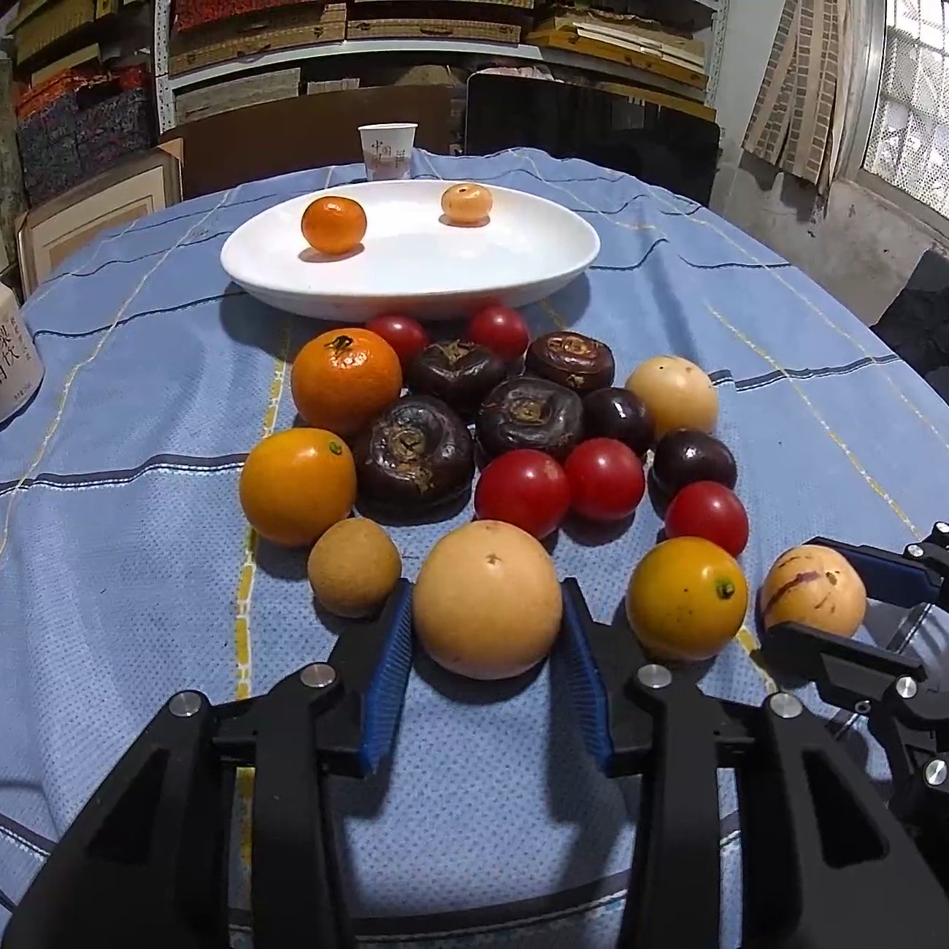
The estimated distance from the white plate at (416, 277) to the paper cup at (385, 151) is 322 mm.
Side to side, the width of the pale yellow fruit at (487, 611) is about 36 mm.
Of the paper cup at (385, 151) and the pale yellow fruit at (487, 611), the camera is closer to the pale yellow fruit.
